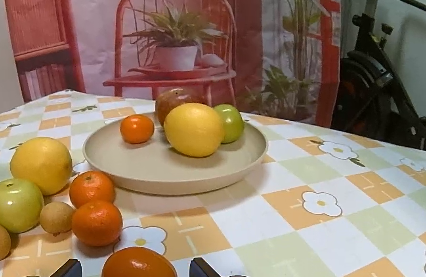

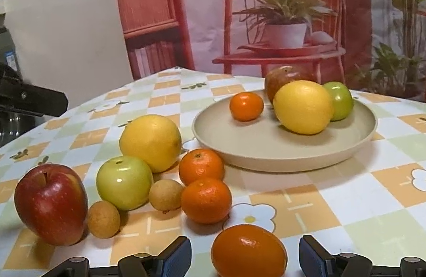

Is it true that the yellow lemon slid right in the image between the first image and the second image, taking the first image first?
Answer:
Yes.
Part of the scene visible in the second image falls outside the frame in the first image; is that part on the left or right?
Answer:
Left.
